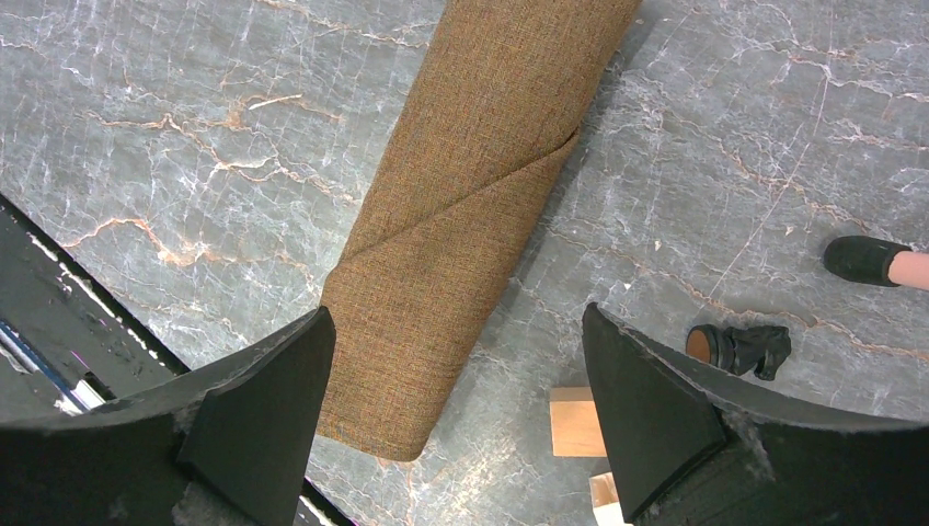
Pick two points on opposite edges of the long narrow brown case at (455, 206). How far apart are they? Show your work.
Actual size ≈ 7.8 cm
Endpoints: (377, 170), (527, 239)
Size in the image = √((527 - 377)² + (239 - 170)²) = 165 px
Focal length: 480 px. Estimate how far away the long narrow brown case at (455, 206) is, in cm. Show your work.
Distance = focal length · actual size / size in the image = 480 · 7.8 / 165 = 22.7 cm
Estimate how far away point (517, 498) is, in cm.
24.1
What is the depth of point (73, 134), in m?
0.300
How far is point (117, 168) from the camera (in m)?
0.293
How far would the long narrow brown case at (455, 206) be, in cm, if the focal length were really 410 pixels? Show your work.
Distance = focal length · actual size / size in the image = 410 · 7.8 / 165 = 19.4 cm
